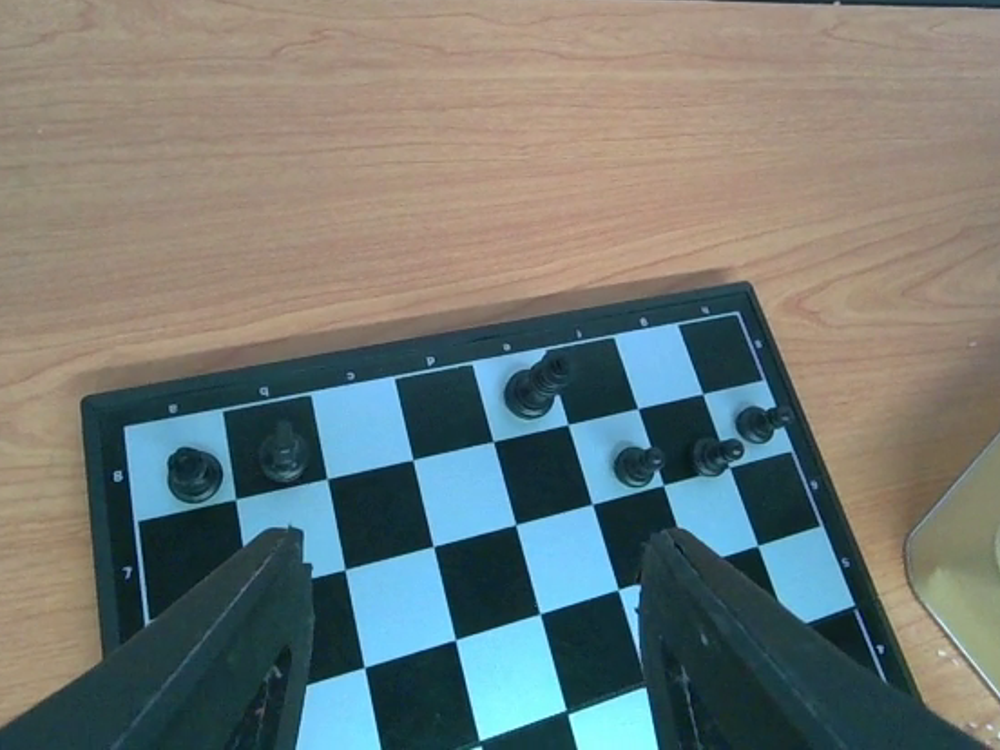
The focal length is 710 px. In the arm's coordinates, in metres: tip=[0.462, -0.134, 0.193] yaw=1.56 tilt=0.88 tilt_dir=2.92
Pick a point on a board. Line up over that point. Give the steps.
Board: pixel (475, 533)
Spot straight below the gripper: (360, 612)
Gap right in the picture ≈ 0.040 m
Gap up in the picture ≈ 0.026 m
Picture right, in the arm's axes = (cos(yaw), sin(yaw)) = (cos(1.56), sin(1.56)) = (0.011, 1.000)
Picture up, in the arm's axes = (-sin(yaw), cos(yaw)) = (-1.000, 0.011)
Move = gap right × picture right + gap up × picture up = 0.040 × (0.011, 1.000) + 0.026 × (-1.000, 0.011) = (-0.026, 0.040) m
Goal = tip + move = (0.462, -0.134) + (-0.026, 0.040) = (0.436, -0.094) m
Length of the move = √((-0.026)² + 0.040²) = 0.048 m
Already lined up (within 0.02 m)? 0.048 ≥ 0.02, so no
